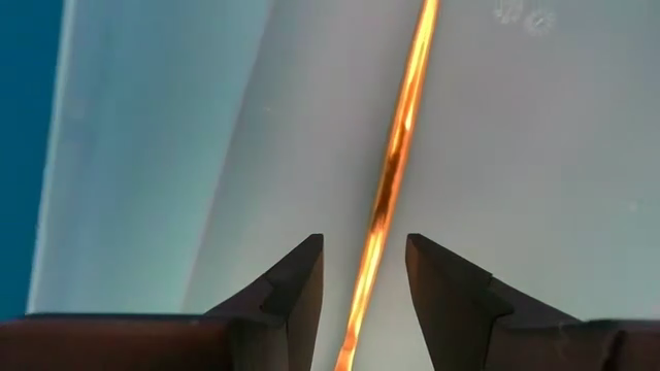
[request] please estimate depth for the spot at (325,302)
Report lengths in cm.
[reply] 14.3
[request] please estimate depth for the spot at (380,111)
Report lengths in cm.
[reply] 12.0
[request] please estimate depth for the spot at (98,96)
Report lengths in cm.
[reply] 13.7
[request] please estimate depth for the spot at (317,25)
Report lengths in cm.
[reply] 11.6
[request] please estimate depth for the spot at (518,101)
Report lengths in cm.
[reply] 11.1
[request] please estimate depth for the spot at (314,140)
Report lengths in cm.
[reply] 12.7
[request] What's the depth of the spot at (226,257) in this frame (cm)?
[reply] 14.7
